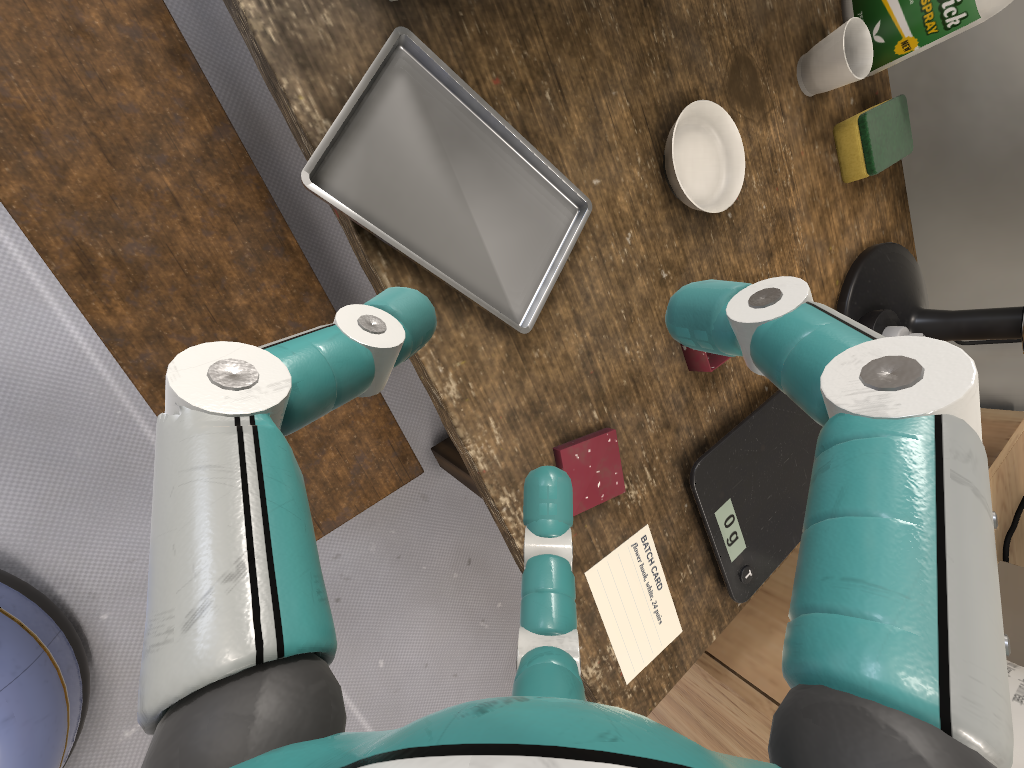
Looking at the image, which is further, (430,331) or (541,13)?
(541,13)

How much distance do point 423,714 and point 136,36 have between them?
1.338m

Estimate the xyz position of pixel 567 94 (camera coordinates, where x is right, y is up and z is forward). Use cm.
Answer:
(4.1, 21.6, 32.0)

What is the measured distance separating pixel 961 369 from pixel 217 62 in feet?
3.694

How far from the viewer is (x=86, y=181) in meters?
0.420

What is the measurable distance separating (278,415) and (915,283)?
0.711 m

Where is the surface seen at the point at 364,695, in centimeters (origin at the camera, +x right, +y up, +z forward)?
(-34.2, -72.2, 99.6)

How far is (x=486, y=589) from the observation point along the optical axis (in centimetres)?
112.3

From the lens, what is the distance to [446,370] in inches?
11.46

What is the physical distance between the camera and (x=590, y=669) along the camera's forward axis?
0.366 m

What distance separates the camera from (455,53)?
0.919 feet

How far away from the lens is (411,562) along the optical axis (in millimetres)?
1027

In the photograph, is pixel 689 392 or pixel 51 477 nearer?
pixel 689 392

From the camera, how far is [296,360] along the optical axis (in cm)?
8.0

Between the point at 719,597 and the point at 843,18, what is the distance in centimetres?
63.4

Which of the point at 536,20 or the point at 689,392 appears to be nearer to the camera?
the point at 536,20

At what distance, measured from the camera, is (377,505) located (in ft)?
3.221

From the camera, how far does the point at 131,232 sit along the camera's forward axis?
1.435ft

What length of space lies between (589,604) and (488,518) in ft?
2.558

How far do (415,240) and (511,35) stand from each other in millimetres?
163

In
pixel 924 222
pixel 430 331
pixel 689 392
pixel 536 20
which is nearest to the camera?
pixel 430 331

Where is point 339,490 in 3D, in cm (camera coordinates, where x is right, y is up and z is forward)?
(-21.9, -13.5, 54.4)

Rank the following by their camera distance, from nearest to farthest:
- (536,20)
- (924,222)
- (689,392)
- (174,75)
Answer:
(536,20), (689,392), (174,75), (924,222)
